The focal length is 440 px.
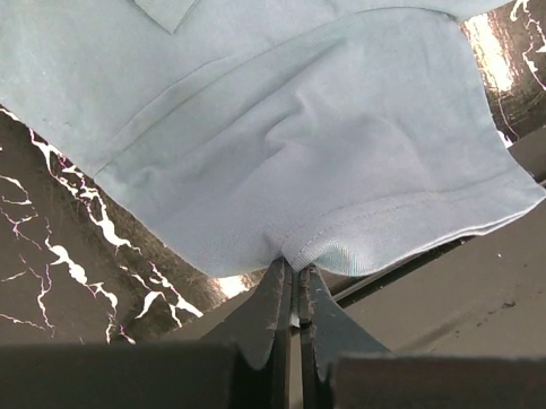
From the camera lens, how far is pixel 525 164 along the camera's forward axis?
0.903 feet

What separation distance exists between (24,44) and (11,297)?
15.0 centimetres

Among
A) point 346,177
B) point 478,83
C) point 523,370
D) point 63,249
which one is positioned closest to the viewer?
point 523,370

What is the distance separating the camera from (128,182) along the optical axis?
260 millimetres

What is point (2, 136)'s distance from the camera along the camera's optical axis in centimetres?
25.9

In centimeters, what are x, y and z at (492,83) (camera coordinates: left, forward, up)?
(-13.4, 26.2, 7.5)

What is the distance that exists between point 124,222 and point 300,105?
0.127 m

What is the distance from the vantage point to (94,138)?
0.853ft

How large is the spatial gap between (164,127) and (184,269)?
8.8 cm

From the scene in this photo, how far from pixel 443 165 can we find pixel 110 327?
0.744 feet

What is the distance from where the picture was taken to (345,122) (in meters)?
0.238

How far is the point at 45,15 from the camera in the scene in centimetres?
24.6

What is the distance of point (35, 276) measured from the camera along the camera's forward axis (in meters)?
0.278

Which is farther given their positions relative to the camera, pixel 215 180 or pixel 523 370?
pixel 215 180

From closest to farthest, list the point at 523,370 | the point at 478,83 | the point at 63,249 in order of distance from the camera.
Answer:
the point at 523,370
the point at 478,83
the point at 63,249

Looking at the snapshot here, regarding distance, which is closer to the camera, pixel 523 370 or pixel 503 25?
pixel 523 370

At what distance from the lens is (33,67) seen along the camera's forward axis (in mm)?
251

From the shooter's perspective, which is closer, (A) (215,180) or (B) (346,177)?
(B) (346,177)

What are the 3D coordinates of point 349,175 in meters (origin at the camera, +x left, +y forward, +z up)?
(-0.039, 0.219, 0.014)

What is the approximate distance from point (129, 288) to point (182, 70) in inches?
5.41

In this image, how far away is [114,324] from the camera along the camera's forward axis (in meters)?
0.287

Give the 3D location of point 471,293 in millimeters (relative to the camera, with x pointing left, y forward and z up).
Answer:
(-136, 291, -61)

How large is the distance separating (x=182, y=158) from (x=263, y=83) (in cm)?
6.3
